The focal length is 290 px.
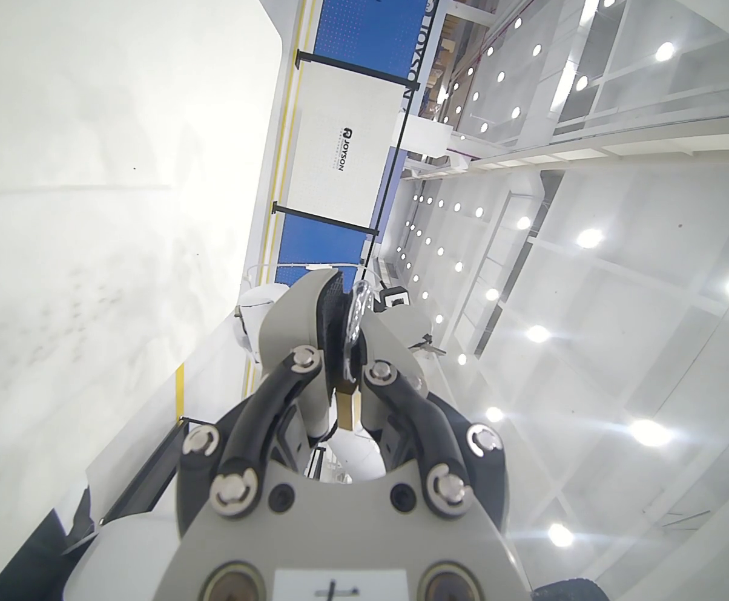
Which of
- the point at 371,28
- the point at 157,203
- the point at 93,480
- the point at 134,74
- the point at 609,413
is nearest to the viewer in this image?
the point at 134,74

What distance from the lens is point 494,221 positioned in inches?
403.44

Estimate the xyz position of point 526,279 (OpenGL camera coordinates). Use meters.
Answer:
(5.092, 0.647, -9.246)

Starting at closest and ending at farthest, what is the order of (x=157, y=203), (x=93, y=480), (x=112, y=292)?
(x=112, y=292) → (x=157, y=203) → (x=93, y=480)

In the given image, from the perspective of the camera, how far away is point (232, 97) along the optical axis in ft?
1.328

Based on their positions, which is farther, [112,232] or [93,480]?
[93,480]

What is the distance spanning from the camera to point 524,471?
7.905m

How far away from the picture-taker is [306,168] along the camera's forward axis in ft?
9.818

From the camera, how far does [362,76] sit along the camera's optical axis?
2619mm

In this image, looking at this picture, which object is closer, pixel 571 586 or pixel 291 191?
pixel 571 586

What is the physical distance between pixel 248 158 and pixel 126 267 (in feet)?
1.115

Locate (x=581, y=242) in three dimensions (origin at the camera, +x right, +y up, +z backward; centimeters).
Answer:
(582.3, 155.6, -780.3)

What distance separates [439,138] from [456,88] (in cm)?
333.1

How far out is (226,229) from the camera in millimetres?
536

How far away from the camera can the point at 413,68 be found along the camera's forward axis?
8.554ft

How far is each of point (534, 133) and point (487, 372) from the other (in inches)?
296.71

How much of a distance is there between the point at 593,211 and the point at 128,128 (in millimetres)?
9771

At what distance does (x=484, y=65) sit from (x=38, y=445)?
1479.4 centimetres

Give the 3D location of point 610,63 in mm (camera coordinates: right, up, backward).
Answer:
(5937, 5691, -6497)

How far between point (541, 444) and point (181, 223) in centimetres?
961.7

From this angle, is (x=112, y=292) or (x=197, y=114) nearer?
(x=112, y=292)

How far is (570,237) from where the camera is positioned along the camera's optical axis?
811.4cm

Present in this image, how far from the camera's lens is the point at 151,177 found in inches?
11.46
